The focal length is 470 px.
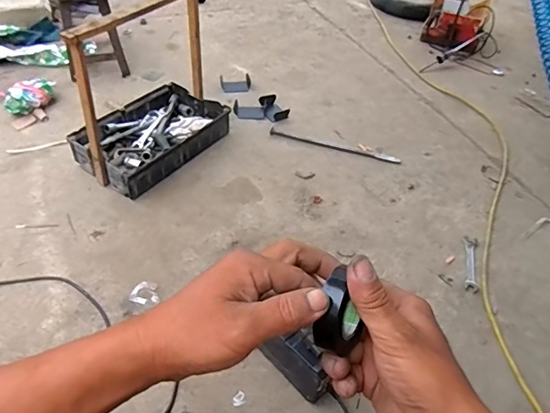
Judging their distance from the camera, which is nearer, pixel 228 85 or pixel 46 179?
pixel 46 179

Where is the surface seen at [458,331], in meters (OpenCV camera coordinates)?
(0.347, 0.236, 0.866)

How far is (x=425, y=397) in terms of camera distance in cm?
28.5

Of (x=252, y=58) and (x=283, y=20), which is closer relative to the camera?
(x=252, y=58)

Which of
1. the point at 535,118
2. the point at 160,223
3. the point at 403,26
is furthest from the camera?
the point at 403,26

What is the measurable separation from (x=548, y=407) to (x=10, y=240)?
102.4cm

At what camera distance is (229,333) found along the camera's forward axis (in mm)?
276

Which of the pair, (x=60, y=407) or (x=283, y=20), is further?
(x=283, y=20)

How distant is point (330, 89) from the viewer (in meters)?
1.323

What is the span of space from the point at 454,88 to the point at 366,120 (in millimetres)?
308

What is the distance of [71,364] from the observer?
0.266 m

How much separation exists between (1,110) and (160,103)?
382 millimetres

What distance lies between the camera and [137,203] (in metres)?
1.001

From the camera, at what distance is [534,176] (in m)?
1.111

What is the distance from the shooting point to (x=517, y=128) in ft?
4.016

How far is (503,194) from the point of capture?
1077mm

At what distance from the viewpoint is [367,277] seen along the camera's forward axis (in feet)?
1.013

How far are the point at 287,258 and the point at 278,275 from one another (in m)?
0.039

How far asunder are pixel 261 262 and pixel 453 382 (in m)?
0.143

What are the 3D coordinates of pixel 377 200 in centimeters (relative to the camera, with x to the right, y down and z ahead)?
(23.3, -1.2, 105.6)

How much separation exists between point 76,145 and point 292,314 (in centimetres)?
87.5

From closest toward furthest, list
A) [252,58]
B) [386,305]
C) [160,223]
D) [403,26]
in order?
[386,305] < [160,223] < [252,58] < [403,26]

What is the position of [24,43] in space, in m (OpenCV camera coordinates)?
(-0.699, -0.452, 1.328)
